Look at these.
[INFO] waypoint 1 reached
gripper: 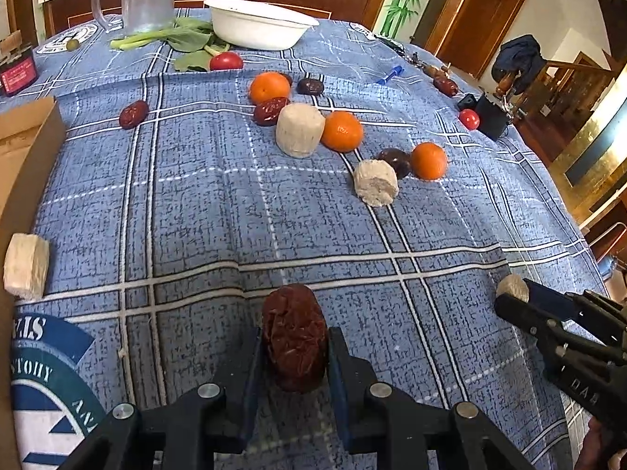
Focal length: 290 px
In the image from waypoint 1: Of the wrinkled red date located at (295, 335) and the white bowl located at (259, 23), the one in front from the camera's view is the wrinkled red date.
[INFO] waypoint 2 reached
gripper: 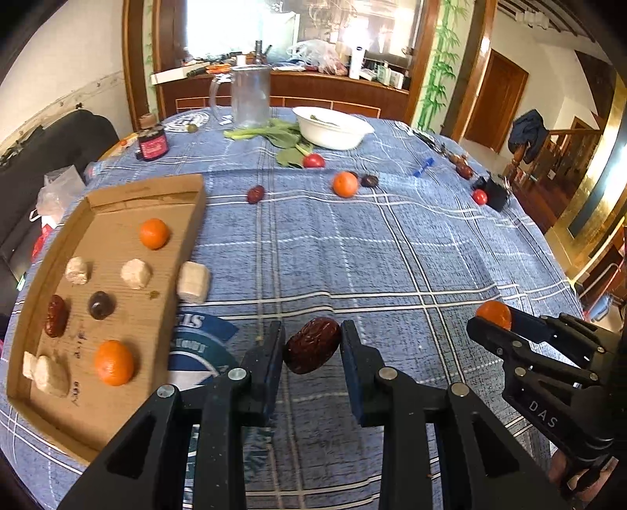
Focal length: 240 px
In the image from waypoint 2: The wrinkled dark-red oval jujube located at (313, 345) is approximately 20 mm in width.
